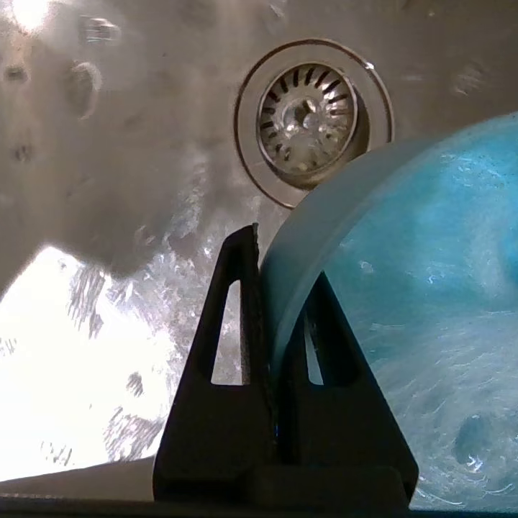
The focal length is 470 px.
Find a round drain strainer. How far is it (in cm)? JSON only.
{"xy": [306, 124], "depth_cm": 31.4}
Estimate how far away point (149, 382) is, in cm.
30.8
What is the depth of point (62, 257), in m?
0.288
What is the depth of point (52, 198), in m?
0.284
